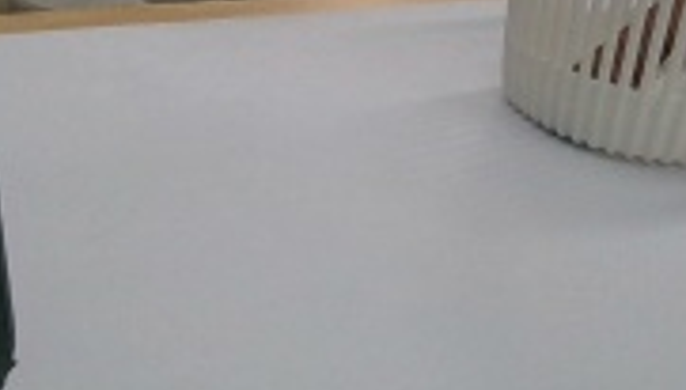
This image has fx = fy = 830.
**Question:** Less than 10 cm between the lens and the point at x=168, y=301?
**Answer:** No

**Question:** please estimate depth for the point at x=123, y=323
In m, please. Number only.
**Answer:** 0.231

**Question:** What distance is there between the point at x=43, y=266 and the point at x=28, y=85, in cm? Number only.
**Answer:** 14.3

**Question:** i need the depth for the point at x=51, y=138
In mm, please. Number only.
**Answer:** 324

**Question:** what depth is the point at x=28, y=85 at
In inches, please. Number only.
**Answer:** 14.3

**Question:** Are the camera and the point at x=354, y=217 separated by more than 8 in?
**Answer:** Yes

